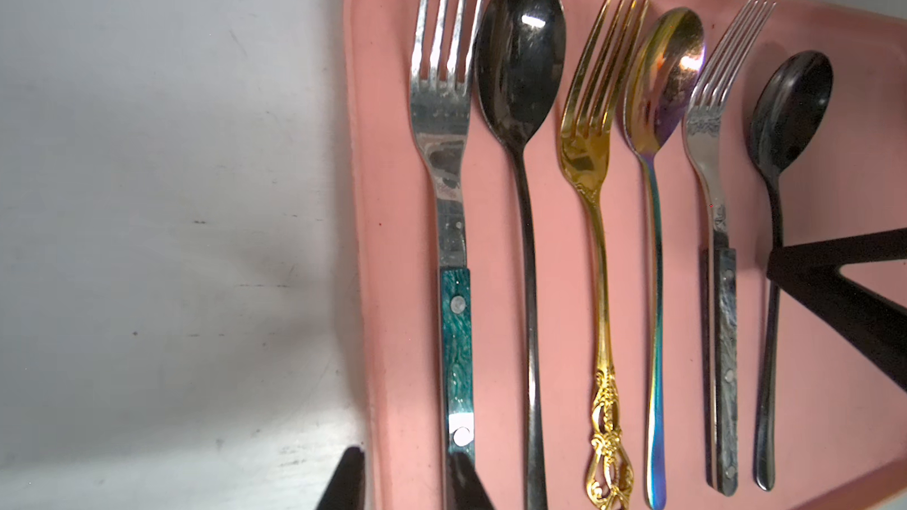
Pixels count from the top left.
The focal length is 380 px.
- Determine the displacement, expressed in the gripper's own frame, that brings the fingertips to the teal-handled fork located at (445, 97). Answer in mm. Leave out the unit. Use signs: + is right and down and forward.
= (13, -72, 89)
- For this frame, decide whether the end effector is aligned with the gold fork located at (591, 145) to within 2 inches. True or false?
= false
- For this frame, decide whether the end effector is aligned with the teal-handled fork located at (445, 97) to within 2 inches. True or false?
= false
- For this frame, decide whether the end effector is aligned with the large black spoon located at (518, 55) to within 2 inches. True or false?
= false
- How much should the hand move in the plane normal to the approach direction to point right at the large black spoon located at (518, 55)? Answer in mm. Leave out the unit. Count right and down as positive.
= (40, -85)
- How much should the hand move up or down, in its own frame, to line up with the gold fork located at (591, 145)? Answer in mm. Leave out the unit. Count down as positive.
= -53
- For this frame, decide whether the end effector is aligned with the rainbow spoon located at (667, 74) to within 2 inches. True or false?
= false
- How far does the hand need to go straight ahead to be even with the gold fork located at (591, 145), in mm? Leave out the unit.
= 102
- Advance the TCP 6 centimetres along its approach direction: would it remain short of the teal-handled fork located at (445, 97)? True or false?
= true
